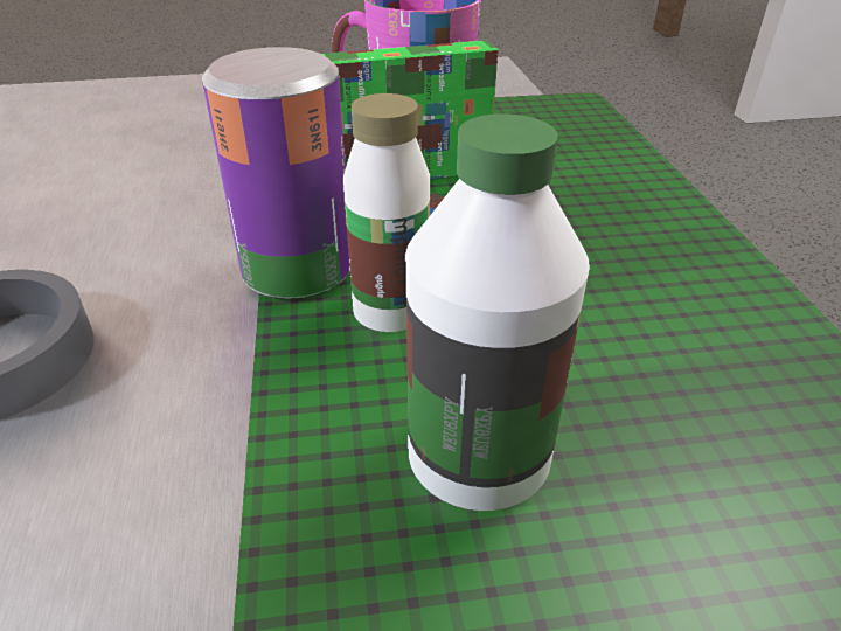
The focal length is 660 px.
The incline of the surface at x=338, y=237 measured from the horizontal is 90°.
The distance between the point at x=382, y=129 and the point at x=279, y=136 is 0.055 meters.
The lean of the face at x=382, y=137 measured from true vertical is 0°.
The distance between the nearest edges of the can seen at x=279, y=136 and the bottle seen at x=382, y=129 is 0.014 meters.
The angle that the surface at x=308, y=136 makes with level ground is 90°.
